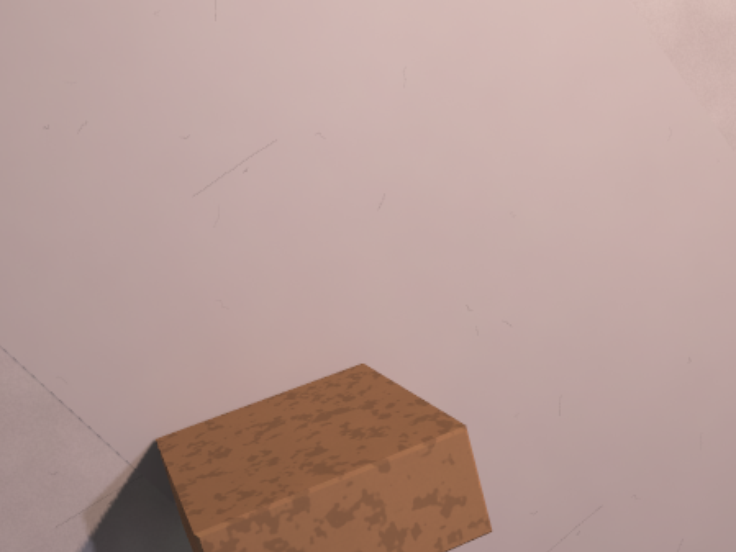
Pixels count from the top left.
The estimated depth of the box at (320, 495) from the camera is eighteen centimetres.
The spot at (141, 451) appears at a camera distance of twenty-three centimetres.
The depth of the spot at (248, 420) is twenty-two centimetres.
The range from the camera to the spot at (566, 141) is twenty-seven centimetres.
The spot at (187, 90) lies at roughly twenty-two centimetres from the camera.
